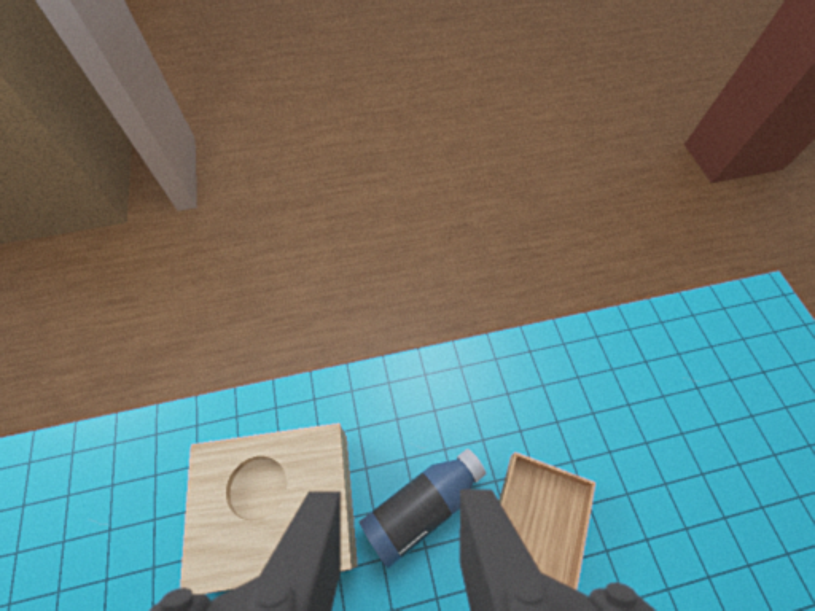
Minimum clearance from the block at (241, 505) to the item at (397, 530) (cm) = 0.7 cm
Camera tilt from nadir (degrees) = 28°
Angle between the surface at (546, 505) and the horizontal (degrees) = 0°
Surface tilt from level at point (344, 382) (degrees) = 0°
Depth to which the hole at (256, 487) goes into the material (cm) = 1.3 cm
